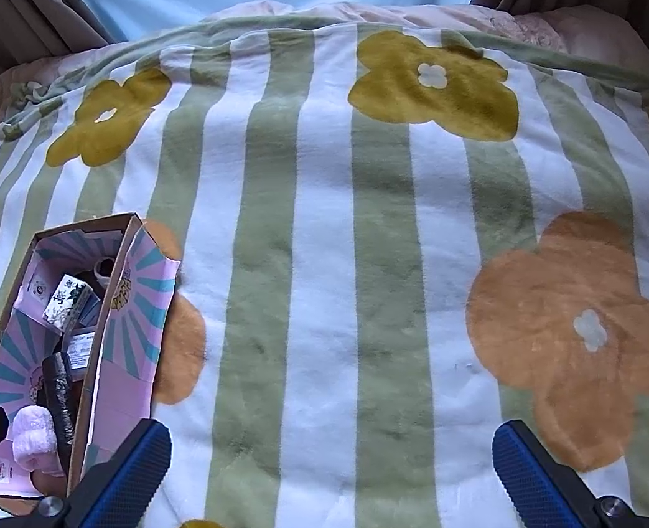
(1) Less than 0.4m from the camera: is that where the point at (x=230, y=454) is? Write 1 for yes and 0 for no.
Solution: 1
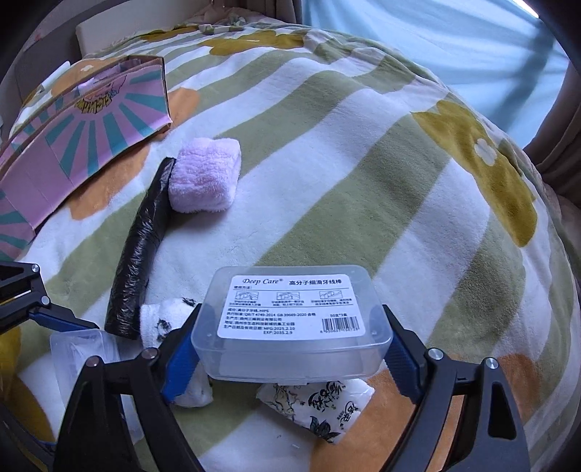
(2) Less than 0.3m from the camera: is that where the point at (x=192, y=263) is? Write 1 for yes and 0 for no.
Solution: 1
